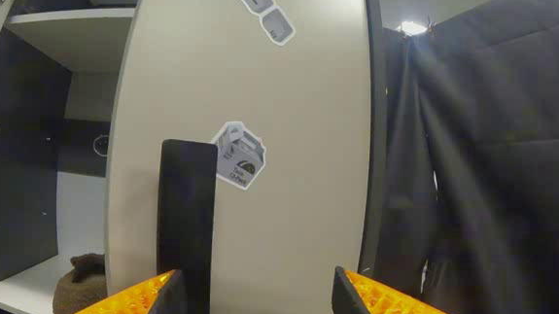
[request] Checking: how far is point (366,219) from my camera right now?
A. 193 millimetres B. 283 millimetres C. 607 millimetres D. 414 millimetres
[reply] B
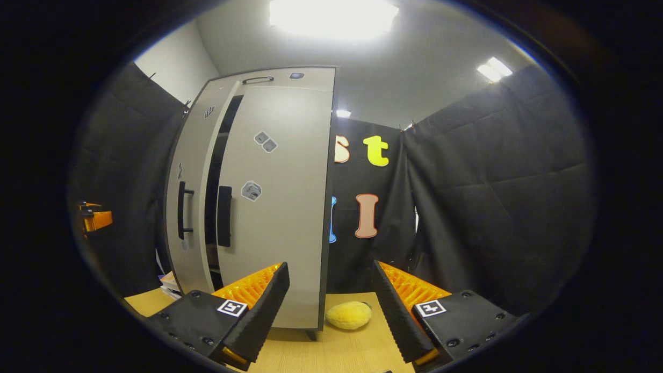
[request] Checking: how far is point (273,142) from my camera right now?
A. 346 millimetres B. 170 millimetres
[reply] A
